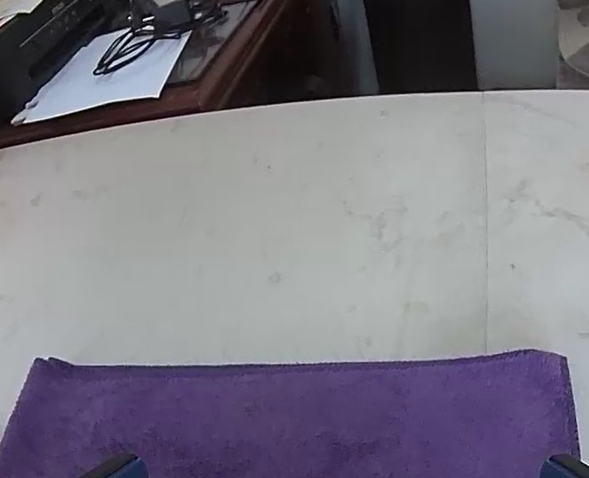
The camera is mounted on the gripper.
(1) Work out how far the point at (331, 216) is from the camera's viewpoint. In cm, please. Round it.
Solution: 46 cm
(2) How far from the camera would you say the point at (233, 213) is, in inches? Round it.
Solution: 19 in
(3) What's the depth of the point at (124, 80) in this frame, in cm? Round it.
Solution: 82 cm
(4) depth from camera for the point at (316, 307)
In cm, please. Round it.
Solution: 39 cm
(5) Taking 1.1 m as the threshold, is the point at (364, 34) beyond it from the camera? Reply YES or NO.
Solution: YES
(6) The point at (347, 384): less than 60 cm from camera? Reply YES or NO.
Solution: YES
